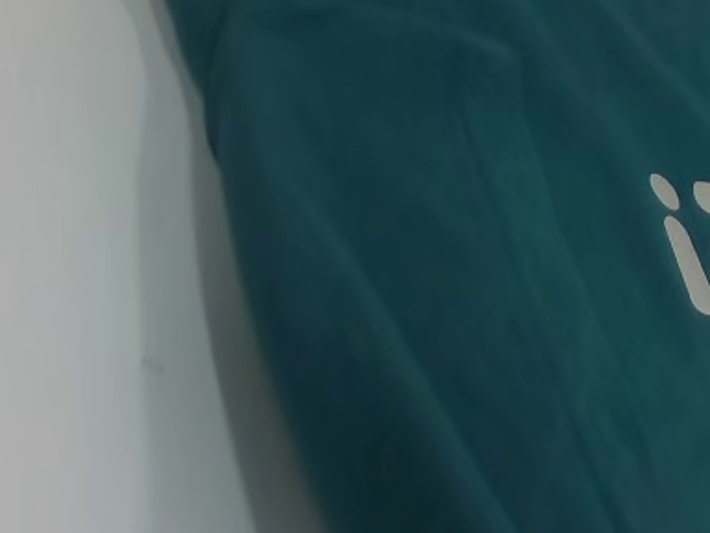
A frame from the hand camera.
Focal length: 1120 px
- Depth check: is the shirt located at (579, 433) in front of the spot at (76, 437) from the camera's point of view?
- no
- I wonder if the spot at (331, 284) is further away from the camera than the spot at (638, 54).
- no
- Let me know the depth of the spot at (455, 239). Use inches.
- Estimated at 11 inches.
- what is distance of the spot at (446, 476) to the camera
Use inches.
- I'd say 9 inches.
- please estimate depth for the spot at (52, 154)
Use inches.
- It's 10 inches away.
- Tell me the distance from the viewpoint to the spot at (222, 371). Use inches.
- It's 9 inches away.
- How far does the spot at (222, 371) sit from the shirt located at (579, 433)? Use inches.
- Best guess: 3 inches.
